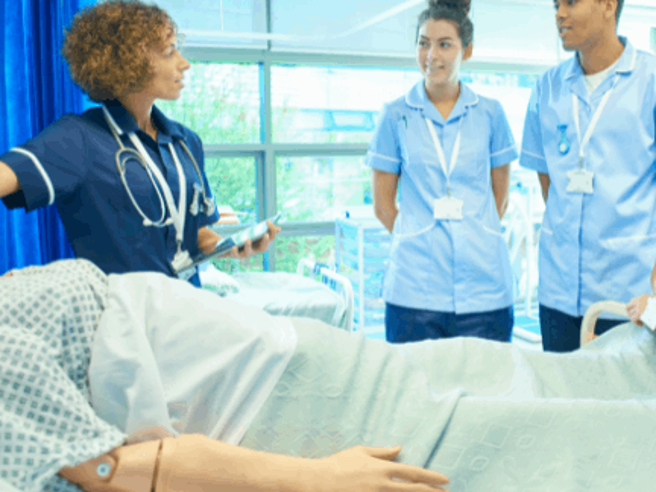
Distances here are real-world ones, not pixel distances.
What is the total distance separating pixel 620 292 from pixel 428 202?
640mm

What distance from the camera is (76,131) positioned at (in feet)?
5.10

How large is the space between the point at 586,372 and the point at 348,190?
4261 mm

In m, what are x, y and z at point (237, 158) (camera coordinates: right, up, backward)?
(-0.69, 0.68, -5.32)

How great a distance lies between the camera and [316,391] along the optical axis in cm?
120

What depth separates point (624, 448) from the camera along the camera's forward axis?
42.2 inches

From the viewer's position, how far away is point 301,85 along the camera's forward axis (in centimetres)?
539

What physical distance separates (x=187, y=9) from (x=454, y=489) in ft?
15.1

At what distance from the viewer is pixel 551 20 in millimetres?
5837

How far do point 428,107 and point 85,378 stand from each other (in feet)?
4.62

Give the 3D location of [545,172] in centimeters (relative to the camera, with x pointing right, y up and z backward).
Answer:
(71, 24, -213)

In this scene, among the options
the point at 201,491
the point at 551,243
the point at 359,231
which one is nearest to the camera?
the point at 201,491

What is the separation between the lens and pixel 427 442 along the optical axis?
1095 millimetres

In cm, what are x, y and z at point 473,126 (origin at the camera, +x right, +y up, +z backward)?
(47, 39, -214)

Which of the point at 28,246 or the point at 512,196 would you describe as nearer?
the point at 28,246

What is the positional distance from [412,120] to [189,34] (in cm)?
221

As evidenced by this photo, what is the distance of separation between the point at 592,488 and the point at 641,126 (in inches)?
46.4

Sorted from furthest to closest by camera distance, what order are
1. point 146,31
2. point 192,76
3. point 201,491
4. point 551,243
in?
point 192,76 > point 551,243 > point 146,31 > point 201,491

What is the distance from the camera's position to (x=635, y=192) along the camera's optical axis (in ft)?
6.11

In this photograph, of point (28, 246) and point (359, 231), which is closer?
point (28, 246)

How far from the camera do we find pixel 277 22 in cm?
518

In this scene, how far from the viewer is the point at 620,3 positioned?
6.20ft
